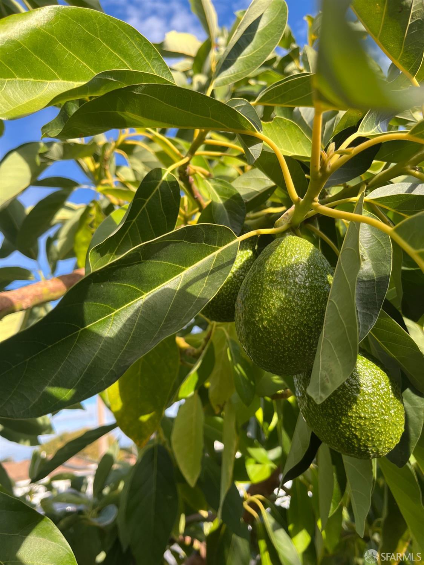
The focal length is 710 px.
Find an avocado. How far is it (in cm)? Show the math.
Location: (283, 306)
Edges: (272, 371), (296, 236)
Apparent span = √((296 - 272)² + (371 - 236)²) = 137 px
True span ≈ 9.7 cm
Distance = focal length · true span / apparent span = 710 · 9.7 / 137 = 50.3 cm
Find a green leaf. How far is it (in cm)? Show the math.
Location: (151, 111)
Edges: (45, 126), (246, 118)
Apparent span = √((246 - 45)² + (126 - 118)²) = 201 px
True span ≈ 13.9 cm
Distance = focal length · true span / apparent span = 710 · 13.9 / 201 = 49.1 cm
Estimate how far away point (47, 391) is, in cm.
43.8
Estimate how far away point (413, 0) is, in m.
0.507
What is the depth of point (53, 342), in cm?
44.5
